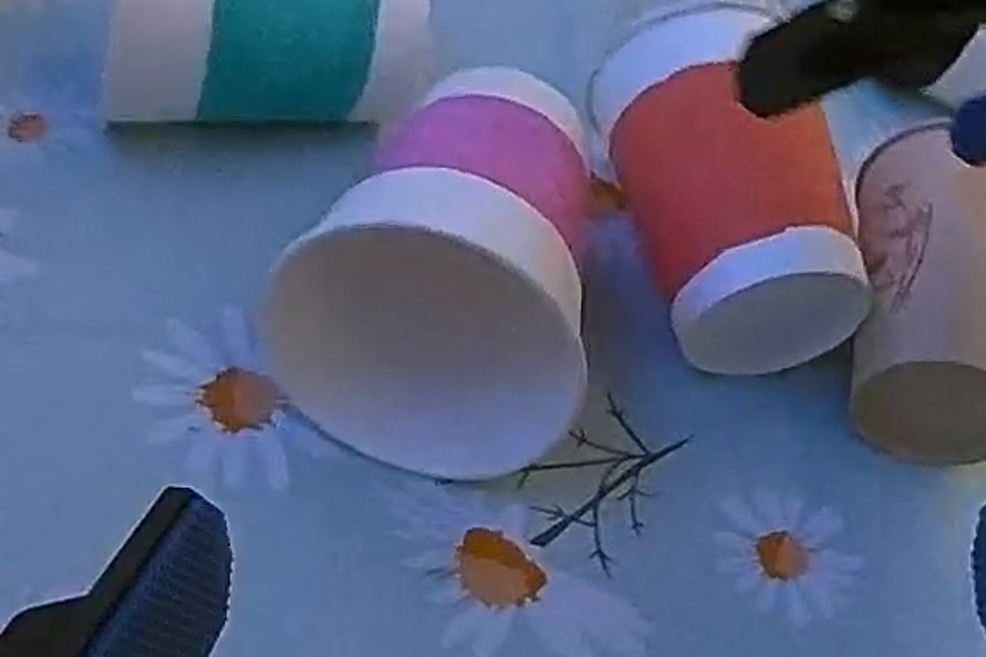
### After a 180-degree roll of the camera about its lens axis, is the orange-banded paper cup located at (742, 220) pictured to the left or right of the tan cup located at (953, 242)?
right

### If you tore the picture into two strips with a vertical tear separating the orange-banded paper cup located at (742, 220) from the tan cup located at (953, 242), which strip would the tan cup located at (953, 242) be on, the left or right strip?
right

